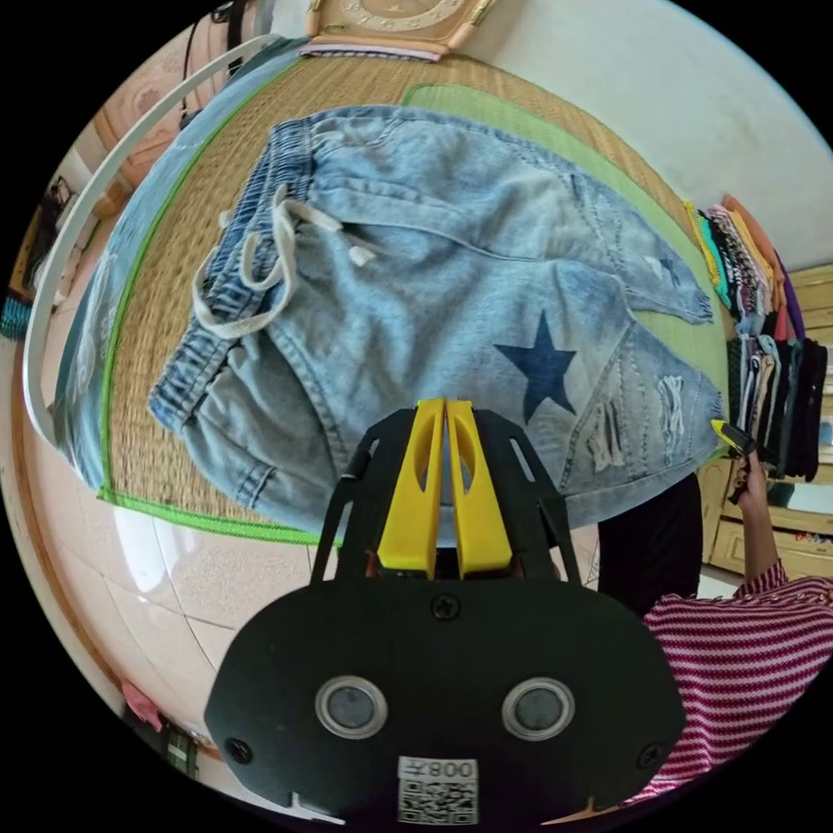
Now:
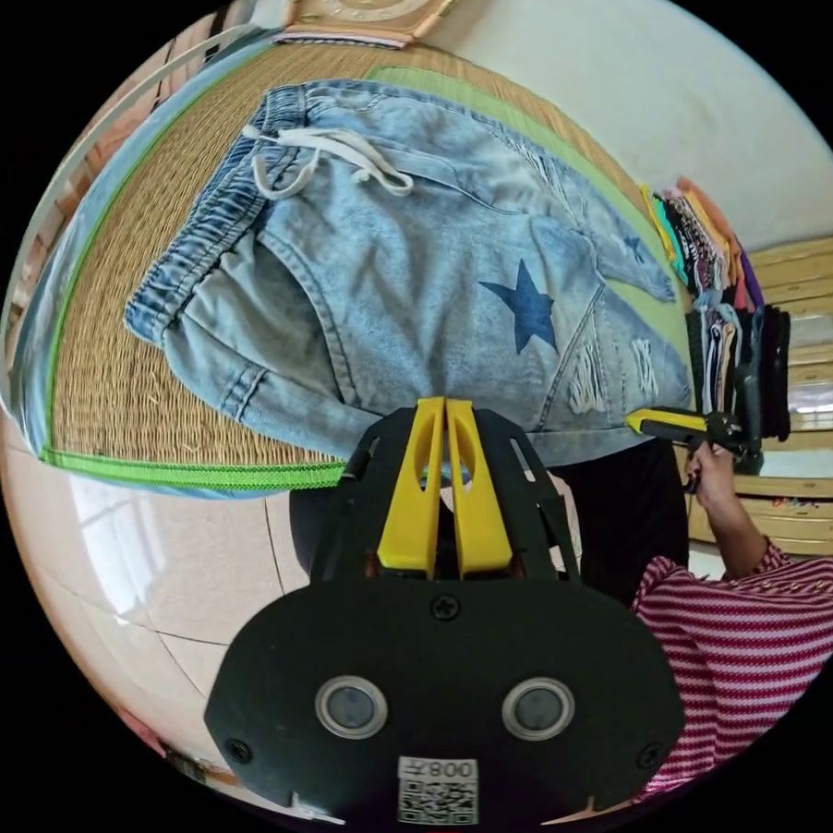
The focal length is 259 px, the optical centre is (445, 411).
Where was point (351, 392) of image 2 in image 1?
hidden
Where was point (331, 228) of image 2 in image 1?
[334, 312]
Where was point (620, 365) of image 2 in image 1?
[644, 410]
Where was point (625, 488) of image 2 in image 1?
[637, 533]
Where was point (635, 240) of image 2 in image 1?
[673, 260]
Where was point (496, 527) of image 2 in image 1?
on the gripper
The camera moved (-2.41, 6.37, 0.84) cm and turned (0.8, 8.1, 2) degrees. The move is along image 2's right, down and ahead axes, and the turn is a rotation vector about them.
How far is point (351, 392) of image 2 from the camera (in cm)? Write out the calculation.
Match in image 1: hidden, so can't triangulate
Depth ≈ 15.0 cm
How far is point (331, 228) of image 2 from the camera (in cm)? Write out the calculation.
Match in image 1: (334, 312)
Lens distortion: too large to triangulate
Depth ≈ 14.4 cm
